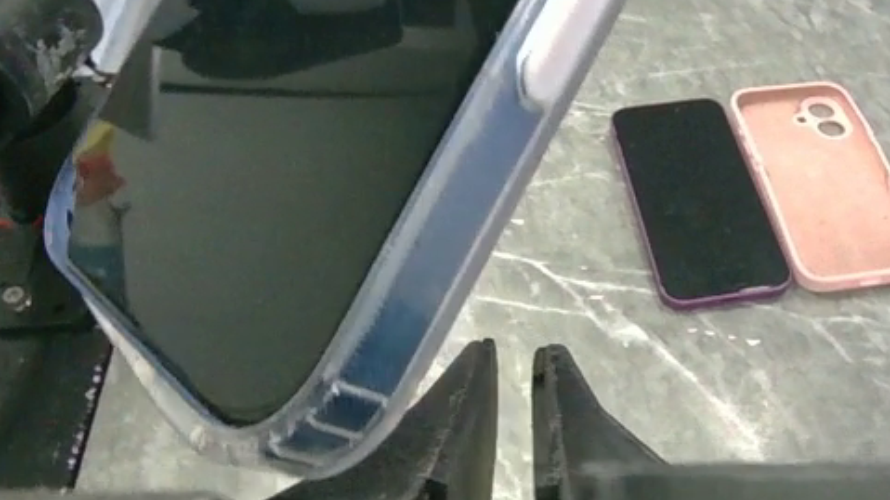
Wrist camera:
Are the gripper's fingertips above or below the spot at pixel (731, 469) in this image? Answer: above
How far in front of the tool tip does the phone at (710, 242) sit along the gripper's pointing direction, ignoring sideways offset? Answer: 8.2 inches
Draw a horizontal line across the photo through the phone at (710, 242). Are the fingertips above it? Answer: no
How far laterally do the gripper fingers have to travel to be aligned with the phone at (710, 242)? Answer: right by 3.6 inches
